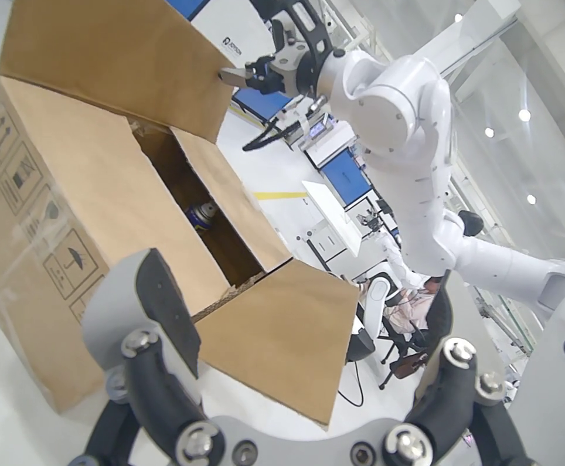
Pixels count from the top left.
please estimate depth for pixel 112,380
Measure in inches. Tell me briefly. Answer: The distance between the lens and pixel 112,380 is 3.2 inches.
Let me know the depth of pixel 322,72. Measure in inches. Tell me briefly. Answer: The distance between the lens and pixel 322,72 is 13.4 inches.
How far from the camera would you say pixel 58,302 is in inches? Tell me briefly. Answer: The picture puts pixel 58,302 at a depth of 8.5 inches.
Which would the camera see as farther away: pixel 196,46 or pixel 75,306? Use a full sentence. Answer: Comparing pixel 75,306 and pixel 196,46, the more distant object is pixel 196,46.
